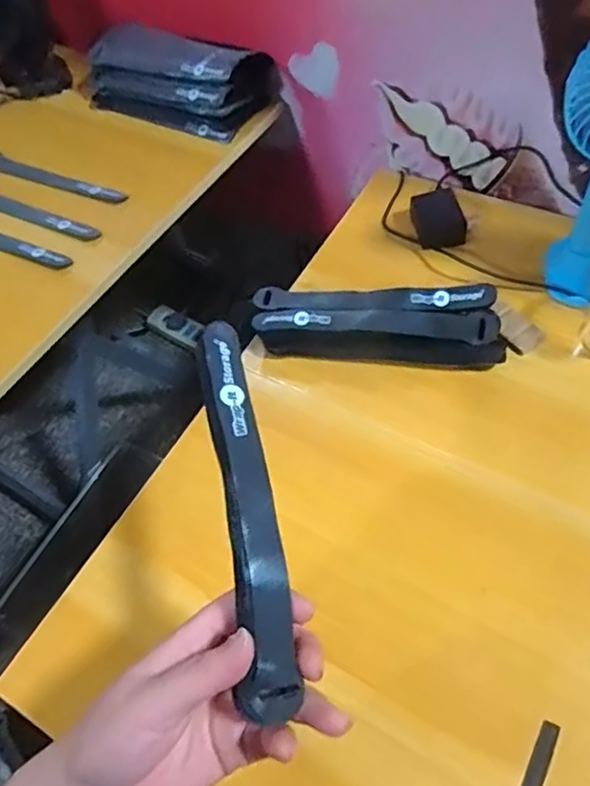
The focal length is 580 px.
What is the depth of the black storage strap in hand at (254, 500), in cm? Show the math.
Opposite edges: (228, 325), (272, 726)
Actual span ≈ 20.3 cm
Apparent span = √((272 - 228)² + (726 - 325)²) = 403 px
Depth = focal length · actual span / apparent span = 580 · 20.3 / 403 = 29.2 cm
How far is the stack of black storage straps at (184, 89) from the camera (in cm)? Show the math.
Opposite edges: (88, 53), (277, 96)
Actual span ≈ 23.3 cm
Apparent span = √((277 - 88)² + (96 - 53)²) = 194 px
Depth = focal length · actual span / apparent span = 580 · 23.3 / 194 = 69.7 cm
